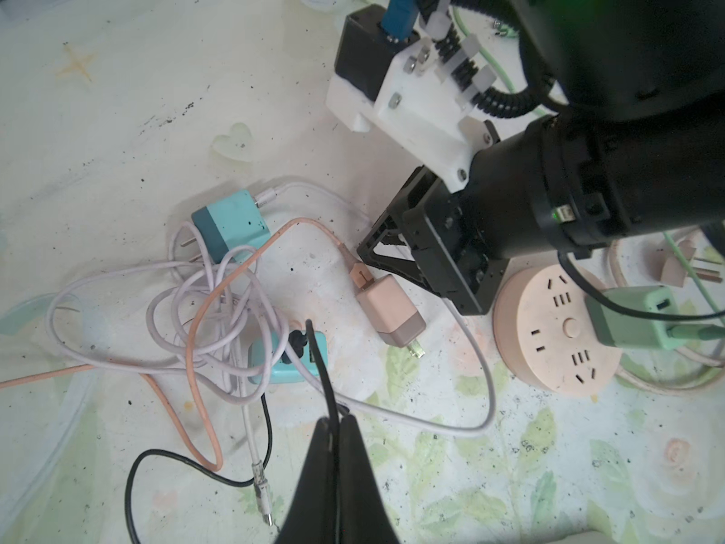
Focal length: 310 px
- I'm about to grab the round pink socket. How wide is it?
- around 0.078 meters
- Can you tell how far the teal charger at pixel 285,358 is from the camera?
- around 0.209 meters
- Estimate depth: the green charger at pixel 644,334.
- around 0.219 meters
- Could you tell me how far apart the green charger at pixel 644,334 and the teal charger at pixel 285,358 really are?
- around 0.256 meters
- What's the spatial distance between the round pink socket at pixel 558,330 and the pink charger at pixel 391,313?
- around 0.146 meters
